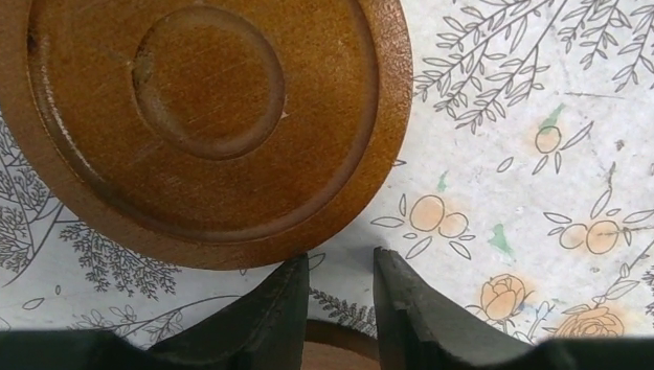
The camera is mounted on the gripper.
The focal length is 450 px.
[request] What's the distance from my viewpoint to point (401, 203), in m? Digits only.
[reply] 0.143
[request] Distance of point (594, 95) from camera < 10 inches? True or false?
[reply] True
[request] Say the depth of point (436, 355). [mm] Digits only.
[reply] 60
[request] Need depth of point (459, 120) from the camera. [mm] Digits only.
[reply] 133
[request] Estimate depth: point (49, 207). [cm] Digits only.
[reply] 14.5
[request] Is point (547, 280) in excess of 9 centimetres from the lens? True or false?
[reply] True
